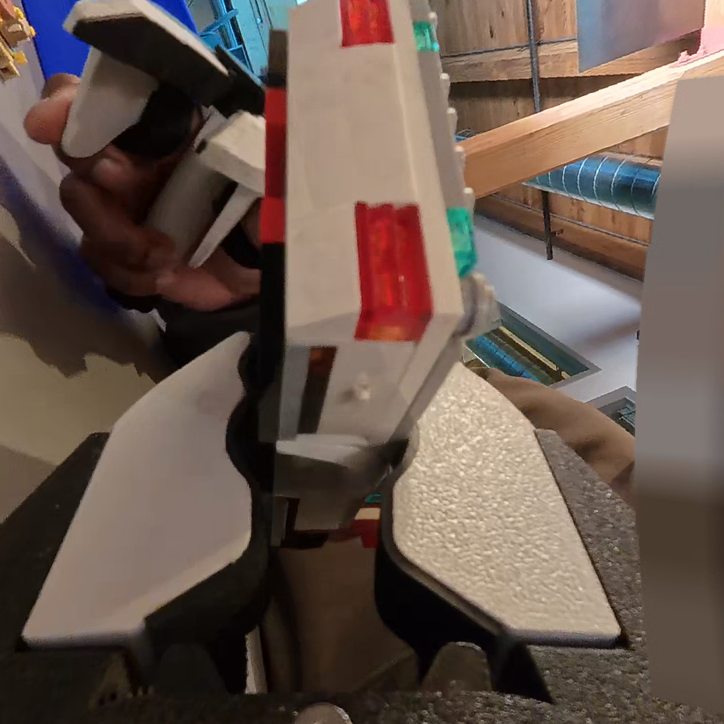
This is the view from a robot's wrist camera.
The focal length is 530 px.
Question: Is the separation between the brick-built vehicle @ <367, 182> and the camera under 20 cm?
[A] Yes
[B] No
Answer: A

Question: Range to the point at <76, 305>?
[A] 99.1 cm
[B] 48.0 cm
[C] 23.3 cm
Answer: C

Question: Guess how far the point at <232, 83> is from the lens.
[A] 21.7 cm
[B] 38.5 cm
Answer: A

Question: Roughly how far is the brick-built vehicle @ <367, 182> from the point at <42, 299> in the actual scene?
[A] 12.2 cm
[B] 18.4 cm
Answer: B

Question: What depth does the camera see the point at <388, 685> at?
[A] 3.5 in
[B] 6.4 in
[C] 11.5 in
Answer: C

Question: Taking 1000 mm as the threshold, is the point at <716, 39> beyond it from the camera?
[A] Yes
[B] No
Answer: A

